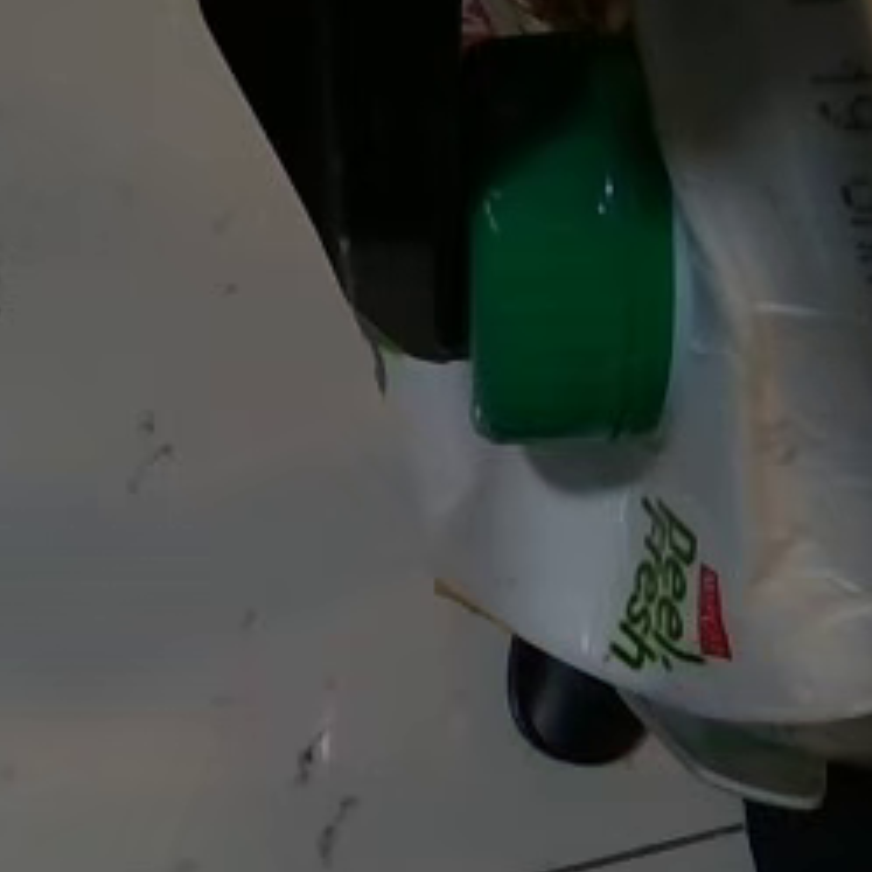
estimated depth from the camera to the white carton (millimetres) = 85
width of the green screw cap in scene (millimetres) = 12
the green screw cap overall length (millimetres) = 25
